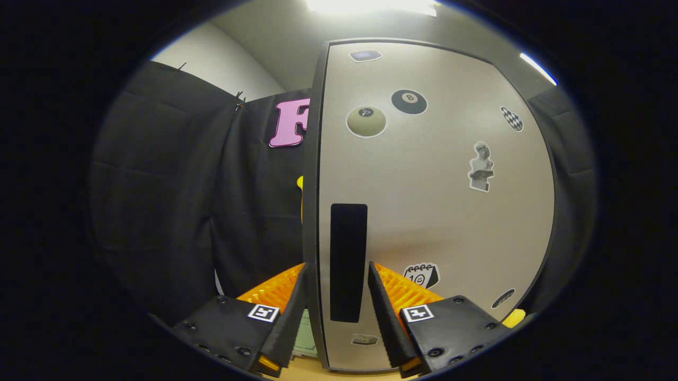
The surface at x=282, y=232 and the cabinet door near x=434, y=211 differ in depth, and the closer of them is the cabinet door near x=434, y=211.
The distance of the surface at x=235, y=128 from the cabinet door near x=434, y=211 is about 0.616 meters.
The nearer to the camera, of the long black handle near x=348, y=263 and the surface at x=245, y=188, is the long black handle near x=348, y=263.
The surface at x=383, y=115 and the long black handle near x=348, y=263 sit about 0.195 meters from each other.
The camera sees the surface at x=252, y=183 at a depth of 0.502 meters.
The range from the camera to the surface at x=454, y=90 is 0.159 meters.
A straight line from the surface at x=454, y=90 to the surface at x=252, y=183 would be 0.587 meters long.
